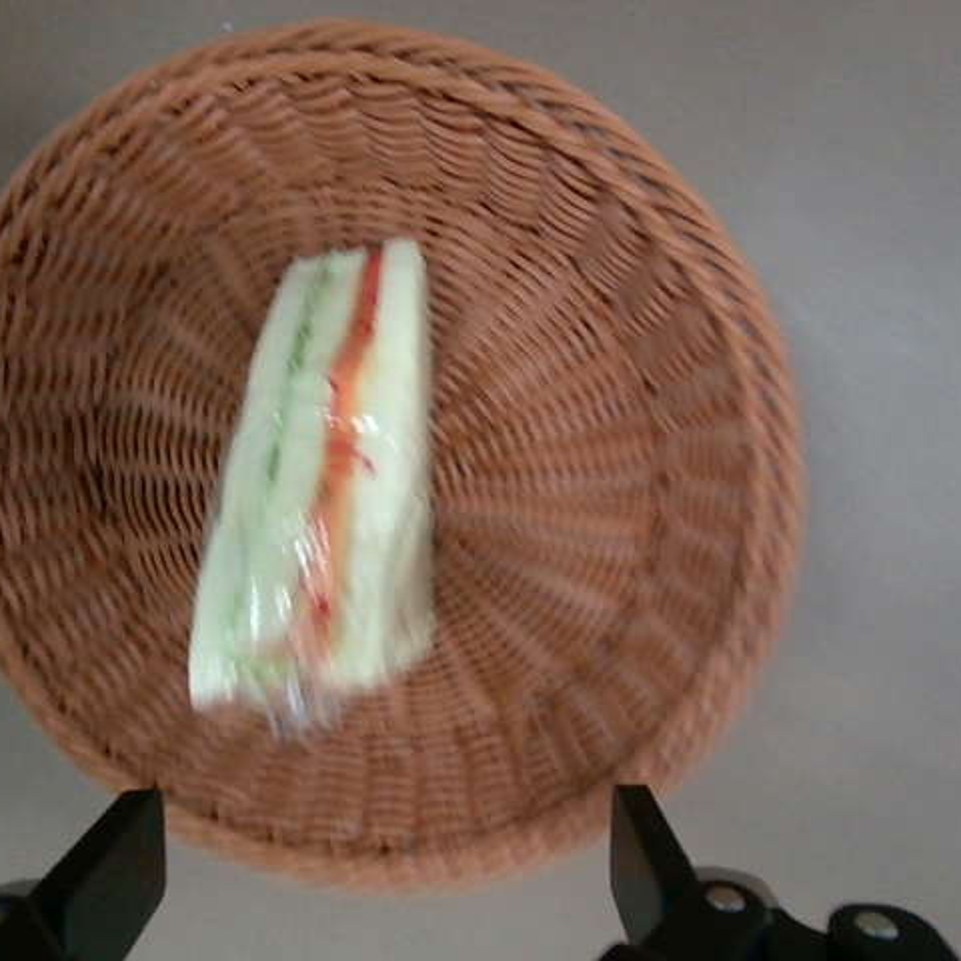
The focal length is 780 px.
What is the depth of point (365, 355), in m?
0.23
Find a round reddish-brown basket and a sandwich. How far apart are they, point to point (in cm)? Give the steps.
Round reddish-brown basket: pixel (621, 381), depth: about 28.0 cm
Sandwich: pixel (325, 499), depth: about 21.3 cm
Difference in the image plane: about 10.1 cm
Depth difference = 28.0 - 21.3 = 6.7 cm
Straight-line distance = sqrt(difference in the image plane^2 + depth difference^2) = sqrt(10.1^2 + 6.7^2) = 12.1 cm
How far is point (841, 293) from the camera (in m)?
0.28
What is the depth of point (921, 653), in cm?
30.6
